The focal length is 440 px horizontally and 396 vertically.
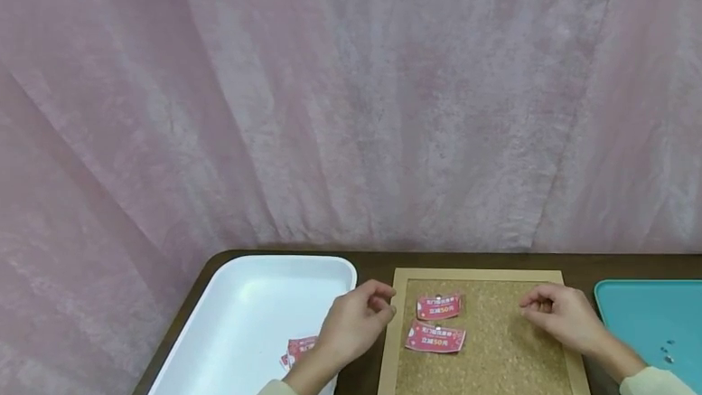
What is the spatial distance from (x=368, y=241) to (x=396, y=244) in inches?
2.25

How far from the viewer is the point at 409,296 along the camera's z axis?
776 mm

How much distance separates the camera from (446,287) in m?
0.782

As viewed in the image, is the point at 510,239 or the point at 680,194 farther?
the point at 510,239

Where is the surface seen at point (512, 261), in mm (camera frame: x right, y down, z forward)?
(323, 142, 848)

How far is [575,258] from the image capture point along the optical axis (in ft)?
2.692

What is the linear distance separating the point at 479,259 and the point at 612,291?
0.256 m

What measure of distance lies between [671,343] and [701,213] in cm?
23.6

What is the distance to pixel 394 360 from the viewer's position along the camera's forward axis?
0.699m

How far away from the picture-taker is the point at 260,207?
844mm

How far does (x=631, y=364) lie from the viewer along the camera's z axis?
50.7cm

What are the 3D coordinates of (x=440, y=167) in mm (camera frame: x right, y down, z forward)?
(142, -52, 677)

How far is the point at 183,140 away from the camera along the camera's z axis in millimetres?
711

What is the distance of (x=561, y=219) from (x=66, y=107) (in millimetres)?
749

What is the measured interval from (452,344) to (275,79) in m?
0.513

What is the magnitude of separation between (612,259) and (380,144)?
1.749 ft

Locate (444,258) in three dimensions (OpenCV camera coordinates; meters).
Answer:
(0.193, 0.138, 0.897)

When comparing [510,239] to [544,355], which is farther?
[510,239]

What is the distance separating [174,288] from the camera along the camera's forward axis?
0.864 metres

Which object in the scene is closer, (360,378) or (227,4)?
(227,4)

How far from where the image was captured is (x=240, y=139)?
2.303ft

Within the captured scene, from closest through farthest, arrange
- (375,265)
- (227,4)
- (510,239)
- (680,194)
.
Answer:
(227,4), (680,194), (510,239), (375,265)

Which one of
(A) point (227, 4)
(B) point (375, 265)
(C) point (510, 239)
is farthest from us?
(B) point (375, 265)
